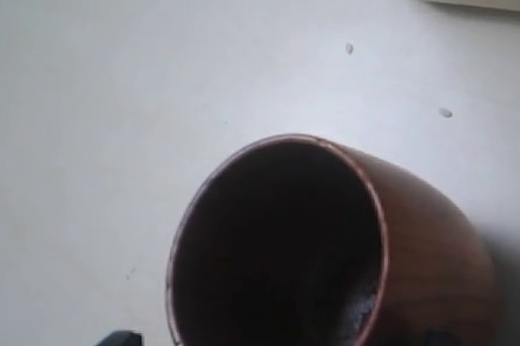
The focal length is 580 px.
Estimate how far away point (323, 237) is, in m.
0.192
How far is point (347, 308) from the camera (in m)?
0.195
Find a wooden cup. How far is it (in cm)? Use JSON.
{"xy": [318, 259], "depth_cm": 19.6}
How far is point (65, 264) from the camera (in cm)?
32.8
